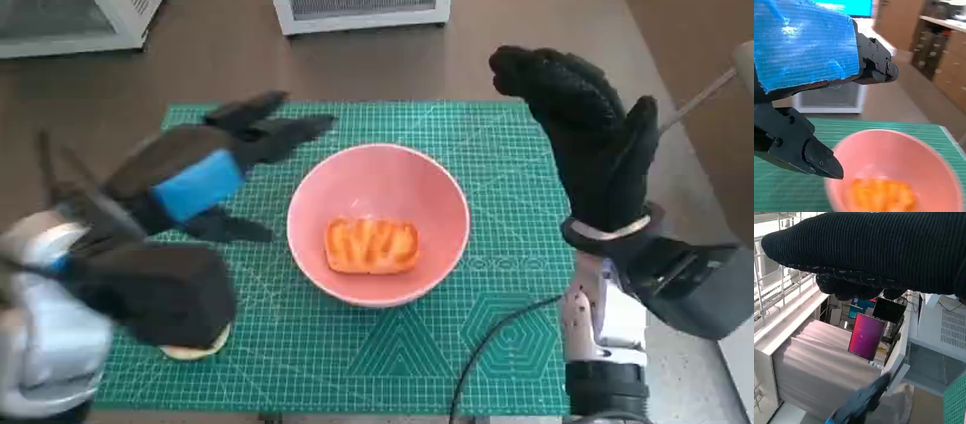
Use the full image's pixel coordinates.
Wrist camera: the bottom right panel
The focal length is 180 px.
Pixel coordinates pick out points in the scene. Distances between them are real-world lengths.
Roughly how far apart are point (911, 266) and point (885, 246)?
1.2cm

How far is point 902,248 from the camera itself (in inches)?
2.60

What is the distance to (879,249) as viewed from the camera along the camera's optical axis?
6.8 centimetres

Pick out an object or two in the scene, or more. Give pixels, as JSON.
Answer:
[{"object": "mat", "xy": [965, 393]}]

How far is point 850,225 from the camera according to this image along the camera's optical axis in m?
0.07

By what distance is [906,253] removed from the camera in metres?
0.07

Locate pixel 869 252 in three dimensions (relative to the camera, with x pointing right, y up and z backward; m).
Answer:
(0.004, 0.026, -0.069)

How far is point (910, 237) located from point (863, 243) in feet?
0.06

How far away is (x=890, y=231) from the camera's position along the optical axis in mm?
67

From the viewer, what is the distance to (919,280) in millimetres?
70

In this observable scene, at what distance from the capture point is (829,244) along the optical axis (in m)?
0.07

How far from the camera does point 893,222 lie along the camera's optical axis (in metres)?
0.07

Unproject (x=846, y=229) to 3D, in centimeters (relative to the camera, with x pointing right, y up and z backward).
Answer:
(-0.5, 3.5, -7.0)
